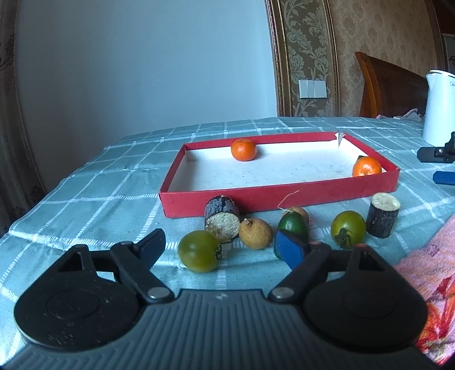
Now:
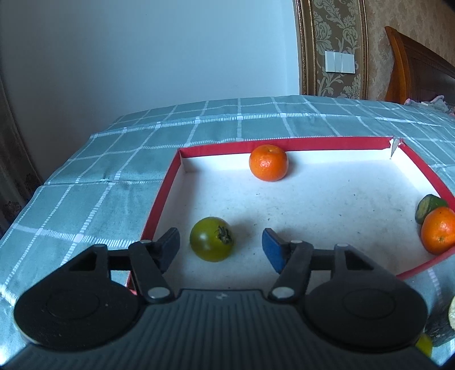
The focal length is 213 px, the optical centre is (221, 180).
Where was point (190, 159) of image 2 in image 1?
[191, 151]
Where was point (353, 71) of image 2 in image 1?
[325, 96]
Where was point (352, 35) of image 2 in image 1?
[323, 63]
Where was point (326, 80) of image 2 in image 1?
[301, 105]
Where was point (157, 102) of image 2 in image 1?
[156, 126]
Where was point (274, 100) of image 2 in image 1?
[253, 121]
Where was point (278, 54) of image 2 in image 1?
[258, 85]
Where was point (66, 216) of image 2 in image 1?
[96, 189]
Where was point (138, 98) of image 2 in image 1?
[140, 122]
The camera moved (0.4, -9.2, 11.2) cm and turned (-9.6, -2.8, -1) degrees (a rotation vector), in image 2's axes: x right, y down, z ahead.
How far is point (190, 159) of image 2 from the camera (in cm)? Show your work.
Match in image 1: (191, 151)
Lens distortion: small
With the camera's turn undone = (191, 151) rotated by (9.6, 2.8, 1) degrees = (201, 113)
Parallax in y = 113 − 159 = -46 px
Pixels from centre = 113 − 180 = -67 px
Depth = (focal length × move down − pixels from centre × move ahead) / parallax = (213 × (-9.2) − (-67) × 11.2) / (-46) = (-1959.6 − (-750.4)) / (-46) = -1209.2 / (-46) = 26.3 cm
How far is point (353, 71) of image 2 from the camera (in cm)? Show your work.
Match in image 1: (325, 96)
Lens distortion: too large to triangulate
Estimated depth ≈ 70.9 cm
